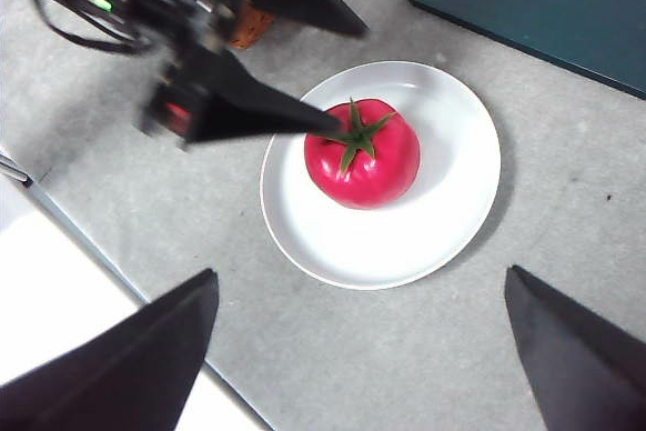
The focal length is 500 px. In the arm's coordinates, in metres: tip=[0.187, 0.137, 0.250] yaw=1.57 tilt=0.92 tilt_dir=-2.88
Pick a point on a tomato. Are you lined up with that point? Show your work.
Tomato: at (364, 164)
Spot straight below the gripper: (478, 381)
Gap right in the image ≈ -0.052 m
Gap up in the image ≈ 0.124 m
Image right, in the arm's axes = (cos(yaw), sin(yaw)) = (cos(1.57), sin(1.57)) = (0.001, 1.000)
Image up, in the arm's axes = (-sin(yaw), cos(yaw)) = (-1.000, 0.001)
Move = gap right · image right + gap up · image up = -0.052 · (0.001, 1.000) + 0.124 · (-1.000, 0.001) = (-0.124, -0.052) m
Target = tip + move = (0.187, 0.137) + (-0.124, -0.052) = (0.063, 0.085) m
Distance to move = √((-0.124)² + (-0.052)²) = 0.134 m
Lined up (within 0.02 m)? 0.134 ≥ 0.02, so no
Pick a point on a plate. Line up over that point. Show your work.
Plate: at (389, 247)
Spot straight below the gripper: (478, 381)
Gap right in the image ≈ -0.053 m
Gap up in the image ≈ 0.089 m
Image right, in the arm's axes = (cos(yaw), sin(yaw)) = (cos(1.57), sin(1.57)) = (0.001, 1.000)
Image up, in the arm's axes = (-sin(yaw), cos(yaw)) = (-1.000, 0.001)
Move = gap right · image right + gap up · image up = -0.053 · (0.001, 1.000) + 0.089 · (-1.000, 0.001) = (-0.089, -0.053) m
Target = tip + move = (0.187, 0.137) + (-0.089, -0.053) = (0.098, 0.084) m
Distance to move = √((-0.089)² + (-0.053)²) = 0.104 m
Lined up to begin with (within 0.02 m)? 0.104 ≥ 0.02, so no
